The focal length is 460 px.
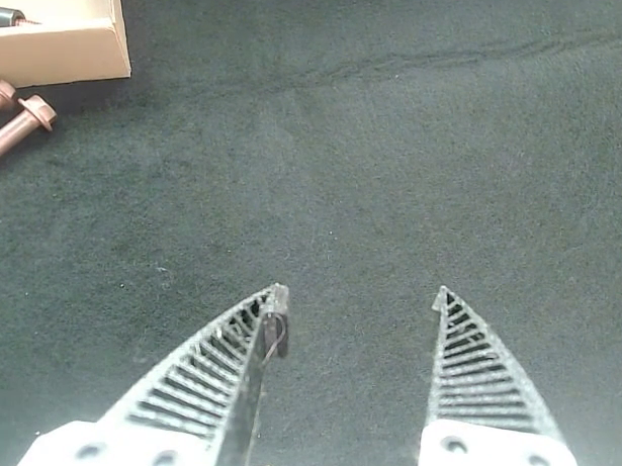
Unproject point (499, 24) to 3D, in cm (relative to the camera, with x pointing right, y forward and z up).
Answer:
(14.5, 35.7, 16.1)

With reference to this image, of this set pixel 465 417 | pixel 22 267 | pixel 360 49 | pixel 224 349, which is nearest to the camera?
pixel 465 417

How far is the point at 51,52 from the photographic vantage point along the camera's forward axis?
9.76 inches

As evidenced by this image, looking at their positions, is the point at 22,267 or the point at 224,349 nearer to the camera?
the point at 224,349

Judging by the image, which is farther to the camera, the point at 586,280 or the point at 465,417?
the point at 586,280

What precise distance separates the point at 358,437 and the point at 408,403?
3.1 cm

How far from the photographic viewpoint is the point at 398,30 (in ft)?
1.107

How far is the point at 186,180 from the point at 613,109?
313 millimetres

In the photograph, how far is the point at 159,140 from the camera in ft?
0.897

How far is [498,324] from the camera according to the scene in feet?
0.873

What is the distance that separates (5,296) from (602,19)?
1.546 feet

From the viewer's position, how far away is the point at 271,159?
0.923ft

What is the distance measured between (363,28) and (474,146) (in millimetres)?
117

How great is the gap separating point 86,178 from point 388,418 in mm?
210

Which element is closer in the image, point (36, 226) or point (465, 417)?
point (465, 417)

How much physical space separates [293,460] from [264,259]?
0.336 ft

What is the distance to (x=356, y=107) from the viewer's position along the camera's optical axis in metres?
0.306

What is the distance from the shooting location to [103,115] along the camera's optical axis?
0.895 ft

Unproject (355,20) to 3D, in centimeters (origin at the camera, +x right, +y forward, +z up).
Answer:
(3.2, 33.4, 15.4)

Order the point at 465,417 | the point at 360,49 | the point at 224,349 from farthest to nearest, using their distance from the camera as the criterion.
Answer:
the point at 360,49
the point at 224,349
the point at 465,417

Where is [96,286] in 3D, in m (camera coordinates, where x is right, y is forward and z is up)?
(-0.112, 0.238, -0.028)

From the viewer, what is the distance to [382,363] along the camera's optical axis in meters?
0.248

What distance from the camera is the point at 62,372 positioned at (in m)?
0.222
